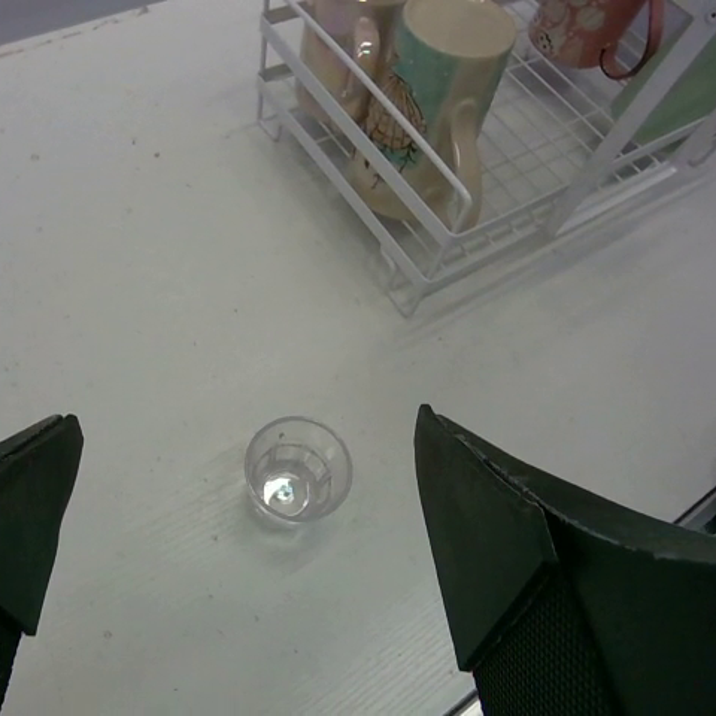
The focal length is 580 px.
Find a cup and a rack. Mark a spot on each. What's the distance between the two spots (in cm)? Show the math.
Cup: pixel (299, 469), depth ≈ 40.8 cm
Rack: pixel (564, 163), depth ≈ 57.8 cm
Gap across the image ≈ 38.8 cm
Depth gap = 57.8 - 40.8 = 17.0 cm
Straight-line distance = √(gap across the image² + depth gap²) = √(38.8² + 17.0²) = 42.4 cm
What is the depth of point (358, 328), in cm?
46.8
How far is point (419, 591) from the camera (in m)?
0.380
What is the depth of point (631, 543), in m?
0.067
